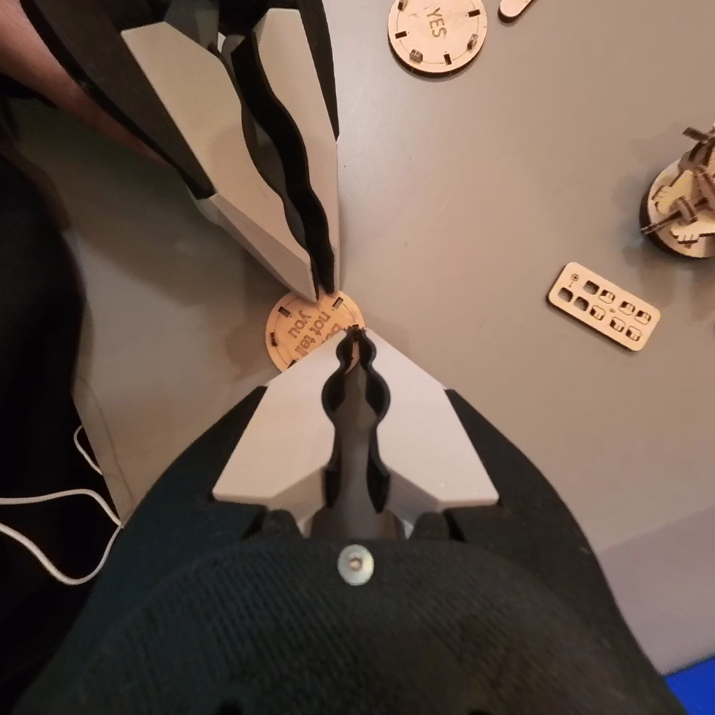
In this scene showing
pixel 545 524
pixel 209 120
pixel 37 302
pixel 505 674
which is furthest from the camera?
pixel 37 302

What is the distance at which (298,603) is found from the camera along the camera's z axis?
45 millimetres

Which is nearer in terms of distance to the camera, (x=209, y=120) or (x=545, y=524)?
(x=545, y=524)

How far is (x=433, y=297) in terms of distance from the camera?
0.161 m

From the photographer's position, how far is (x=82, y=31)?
0.075 meters

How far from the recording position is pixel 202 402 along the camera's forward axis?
0.162 m

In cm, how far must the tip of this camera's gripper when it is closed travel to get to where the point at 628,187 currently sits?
16.3

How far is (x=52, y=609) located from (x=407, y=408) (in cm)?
23.9

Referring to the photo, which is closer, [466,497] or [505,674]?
[505,674]

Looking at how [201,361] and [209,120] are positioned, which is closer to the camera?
[209,120]

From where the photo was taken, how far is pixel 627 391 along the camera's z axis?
15.7 cm

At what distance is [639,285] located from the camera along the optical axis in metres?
0.158

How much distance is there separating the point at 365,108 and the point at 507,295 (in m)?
0.128

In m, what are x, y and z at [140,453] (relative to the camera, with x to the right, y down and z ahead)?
(-0.117, 0.052, 0.162)

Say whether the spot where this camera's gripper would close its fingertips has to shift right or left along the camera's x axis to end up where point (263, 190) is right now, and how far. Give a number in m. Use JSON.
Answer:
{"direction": "left", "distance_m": 0.036}

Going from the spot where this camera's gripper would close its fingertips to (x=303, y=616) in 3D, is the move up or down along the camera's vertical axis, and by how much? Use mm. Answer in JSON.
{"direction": "down", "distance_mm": 53}

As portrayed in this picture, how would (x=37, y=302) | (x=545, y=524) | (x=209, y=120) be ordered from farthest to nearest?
(x=37, y=302) → (x=209, y=120) → (x=545, y=524)

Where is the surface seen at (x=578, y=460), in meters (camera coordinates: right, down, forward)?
(0.115, 0.054, 0.156)

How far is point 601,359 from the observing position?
0.517ft

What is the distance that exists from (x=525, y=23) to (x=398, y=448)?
238 millimetres

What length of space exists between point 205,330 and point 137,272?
50 mm

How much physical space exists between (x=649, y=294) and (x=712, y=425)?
7.4 centimetres

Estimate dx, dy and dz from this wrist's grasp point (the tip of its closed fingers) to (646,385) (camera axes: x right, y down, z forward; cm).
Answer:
(15.1, 2.9, 0.4)

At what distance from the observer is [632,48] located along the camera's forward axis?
162mm

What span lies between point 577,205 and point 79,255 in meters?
0.273

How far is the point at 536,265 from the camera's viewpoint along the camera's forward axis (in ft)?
0.526

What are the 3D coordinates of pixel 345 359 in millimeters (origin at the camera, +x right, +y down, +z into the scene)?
(-5, 1, 127)
